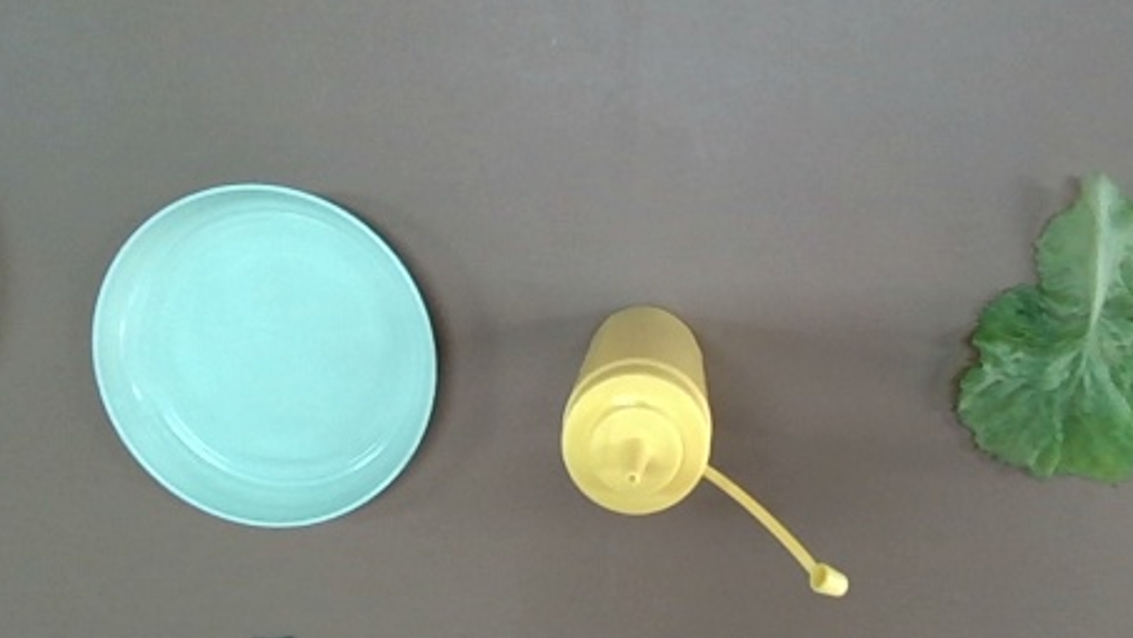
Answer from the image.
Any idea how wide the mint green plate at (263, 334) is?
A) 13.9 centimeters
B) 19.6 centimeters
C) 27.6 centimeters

B

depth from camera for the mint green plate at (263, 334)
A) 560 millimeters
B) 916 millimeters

A

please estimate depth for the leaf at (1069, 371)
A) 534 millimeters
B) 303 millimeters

A

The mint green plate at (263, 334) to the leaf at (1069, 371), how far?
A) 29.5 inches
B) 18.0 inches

B

